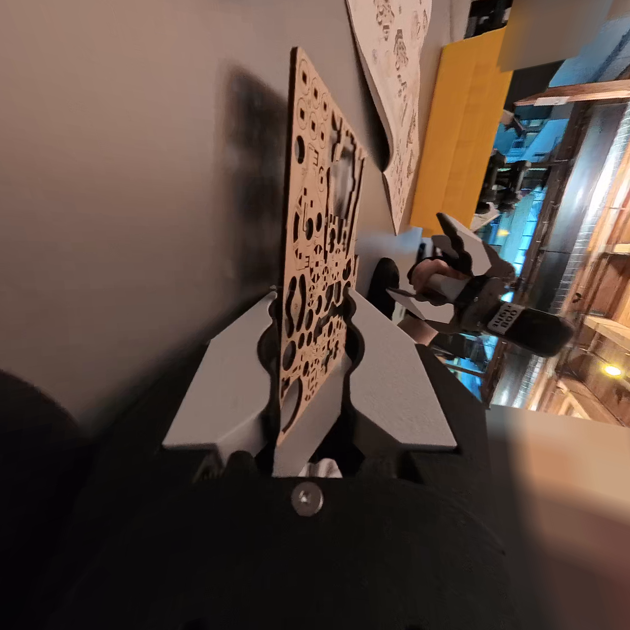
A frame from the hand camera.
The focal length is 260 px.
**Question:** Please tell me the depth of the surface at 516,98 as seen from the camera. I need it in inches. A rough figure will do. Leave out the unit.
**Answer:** 43

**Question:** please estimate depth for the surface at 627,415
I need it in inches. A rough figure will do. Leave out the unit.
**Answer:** 143

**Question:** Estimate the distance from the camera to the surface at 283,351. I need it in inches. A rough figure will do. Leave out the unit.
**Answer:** 5

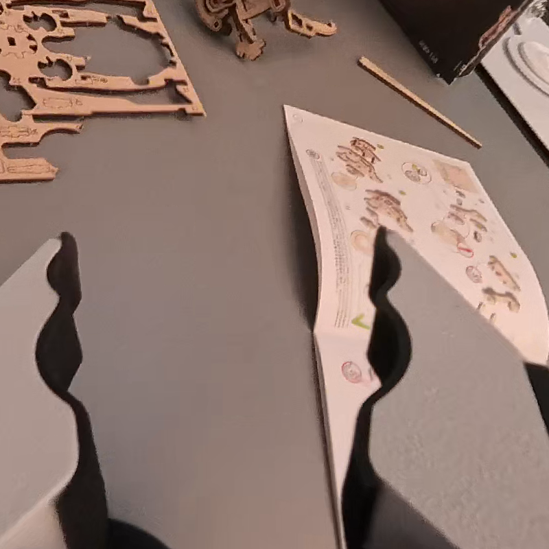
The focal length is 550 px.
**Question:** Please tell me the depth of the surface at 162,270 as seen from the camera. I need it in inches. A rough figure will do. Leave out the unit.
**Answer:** 9

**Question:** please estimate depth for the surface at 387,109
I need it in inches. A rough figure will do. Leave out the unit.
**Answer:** 15

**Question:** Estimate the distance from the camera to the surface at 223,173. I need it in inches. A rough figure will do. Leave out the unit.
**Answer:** 11

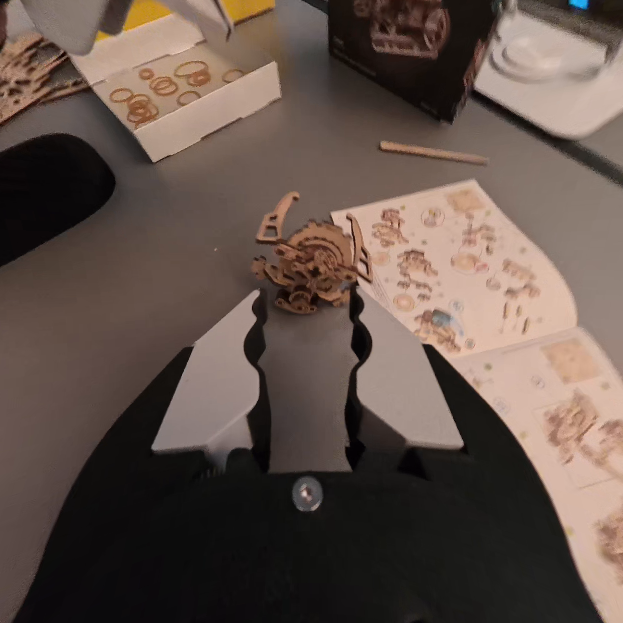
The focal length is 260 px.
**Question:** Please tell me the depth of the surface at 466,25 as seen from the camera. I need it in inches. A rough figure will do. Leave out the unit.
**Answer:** 8

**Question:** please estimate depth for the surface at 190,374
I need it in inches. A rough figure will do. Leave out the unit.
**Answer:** 3

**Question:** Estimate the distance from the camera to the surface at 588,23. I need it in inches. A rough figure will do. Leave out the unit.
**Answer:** 65

